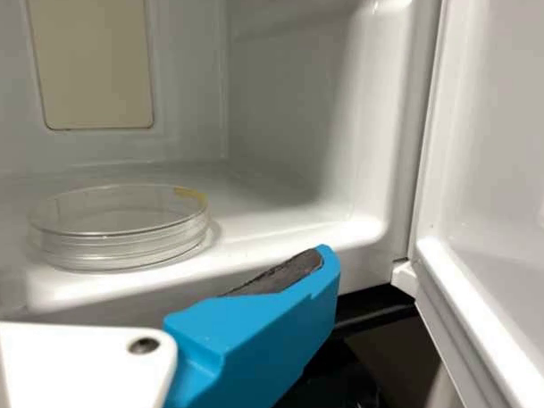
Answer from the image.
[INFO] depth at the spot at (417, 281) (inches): 8.9
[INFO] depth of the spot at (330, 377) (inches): 9.0
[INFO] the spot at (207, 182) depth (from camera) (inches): 14.3
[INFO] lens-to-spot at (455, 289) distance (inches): 7.0
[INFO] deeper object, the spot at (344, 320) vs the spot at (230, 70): spot at (230, 70)
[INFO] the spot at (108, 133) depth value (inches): 16.5
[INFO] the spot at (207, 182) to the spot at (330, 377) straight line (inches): 7.9
